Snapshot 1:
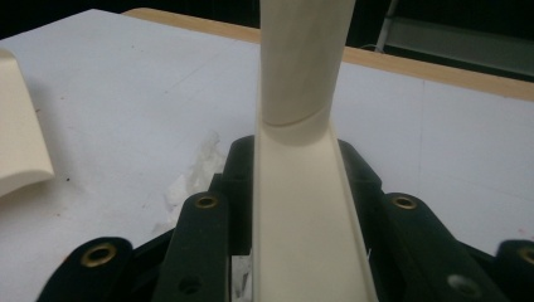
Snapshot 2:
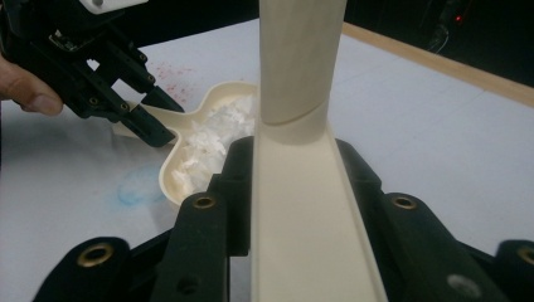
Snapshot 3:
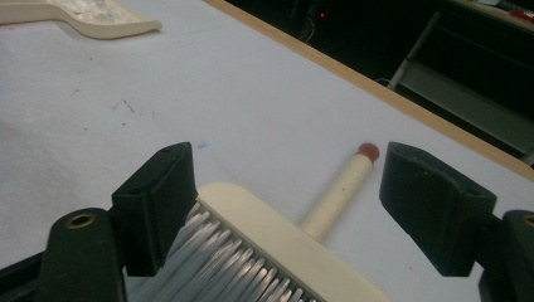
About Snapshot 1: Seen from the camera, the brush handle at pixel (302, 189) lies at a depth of 79 mm.
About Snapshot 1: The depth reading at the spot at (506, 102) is 278 mm.
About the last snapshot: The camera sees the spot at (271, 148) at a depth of 275 mm.
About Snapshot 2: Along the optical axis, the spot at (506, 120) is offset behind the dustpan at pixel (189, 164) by 82 mm.
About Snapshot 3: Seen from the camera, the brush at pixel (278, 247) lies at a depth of 175 mm.
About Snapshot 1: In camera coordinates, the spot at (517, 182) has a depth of 202 mm.
